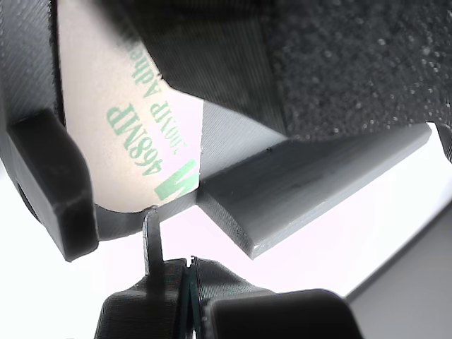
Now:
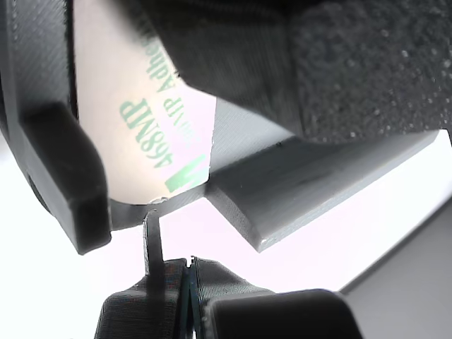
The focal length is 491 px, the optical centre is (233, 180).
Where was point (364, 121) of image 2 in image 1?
[346, 115]
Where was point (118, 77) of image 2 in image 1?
[103, 82]
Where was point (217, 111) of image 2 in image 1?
[204, 115]
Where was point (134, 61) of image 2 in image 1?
[119, 67]
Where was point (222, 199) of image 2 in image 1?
[213, 206]
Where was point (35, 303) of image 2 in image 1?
[33, 316]
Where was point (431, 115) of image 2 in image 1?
[415, 107]
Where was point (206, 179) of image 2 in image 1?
[197, 186]
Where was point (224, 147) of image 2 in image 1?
[213, 153]
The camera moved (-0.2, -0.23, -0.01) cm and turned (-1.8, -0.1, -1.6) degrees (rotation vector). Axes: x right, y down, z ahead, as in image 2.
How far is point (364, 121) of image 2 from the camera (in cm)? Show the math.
Match in image 1: (346, 115)
Lens distortion: too large to triangulate
Estimated depth: about 6.2 cm
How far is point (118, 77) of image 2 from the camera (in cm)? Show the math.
Match in image 1: (103, 82)
Lens distortion: too large to triangulate
Estimated depth: about 7.7 cm
